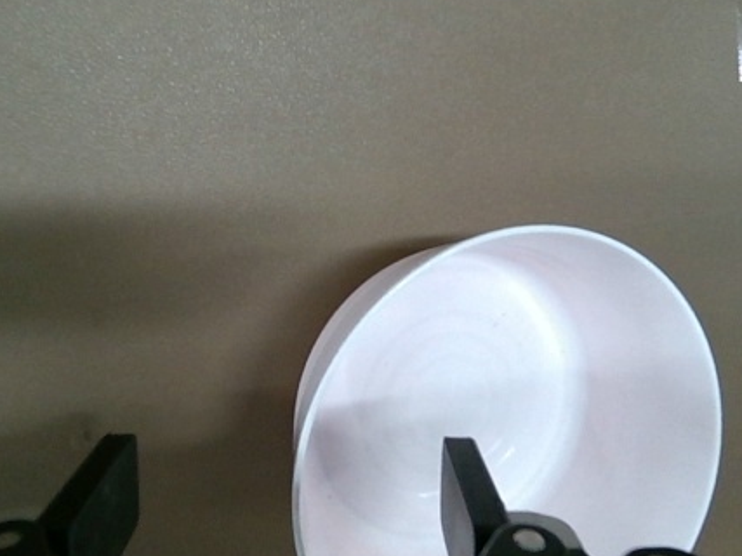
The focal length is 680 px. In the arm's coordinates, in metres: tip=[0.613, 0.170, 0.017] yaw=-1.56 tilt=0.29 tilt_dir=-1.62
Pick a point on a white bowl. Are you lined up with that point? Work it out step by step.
White bowl: pixel (541, 343)
Going straight down, the gripper lands at: (289, 462)
Gap right in the image ≈ 0.087 m
Gap up in the image ≈ 0.012 m
Image right, in the arm's axes = (cos(yaw), sin(yaw)) = (cos(-1.56), sin(-1.56)) = (0.011, -1.000)
Image up, in the arm's axes = (-sin(yaw), cos(yaw)) = (1.000, 0.011)
Move = gap right × image right + gap up × image up = 0.087 × (0.011, -1.000) + 0.012 × (1.000, 0.011) = (0.013, -0.087) m
Target = tip + move = (0.613, 0.170) + (0.013, -0.087) = (0.626, 0.083) m
Length of the move = √(0.013² + (-0.087)²) = 0.088 m
Lined up (within 0.02 m)? 0.088 ≥ 0.02, so no
